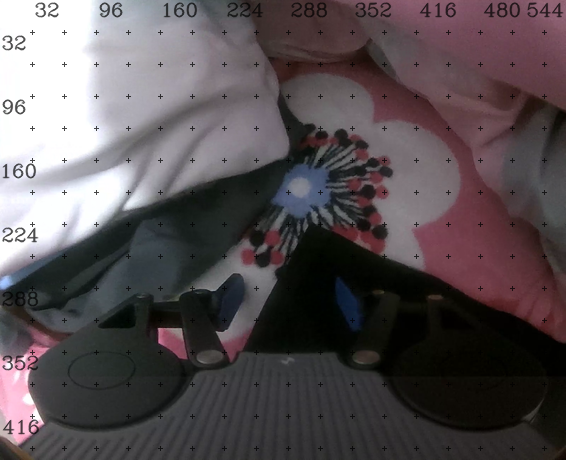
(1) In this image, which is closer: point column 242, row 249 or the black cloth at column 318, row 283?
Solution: The black cloth at column 318, row 283.
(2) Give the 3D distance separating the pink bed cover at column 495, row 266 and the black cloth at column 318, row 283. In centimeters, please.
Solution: 12.9 cm.
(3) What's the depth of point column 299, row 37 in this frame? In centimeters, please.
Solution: 19.3 cm.
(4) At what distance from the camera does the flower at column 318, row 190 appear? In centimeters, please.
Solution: 17.9 cm.
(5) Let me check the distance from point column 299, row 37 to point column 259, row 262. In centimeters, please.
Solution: 19.4 cm.
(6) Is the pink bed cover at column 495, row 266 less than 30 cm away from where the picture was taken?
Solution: Yes.
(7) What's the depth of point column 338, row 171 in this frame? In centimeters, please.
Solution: 18.4 cm.
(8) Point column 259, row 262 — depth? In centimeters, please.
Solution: 16.3 cm.
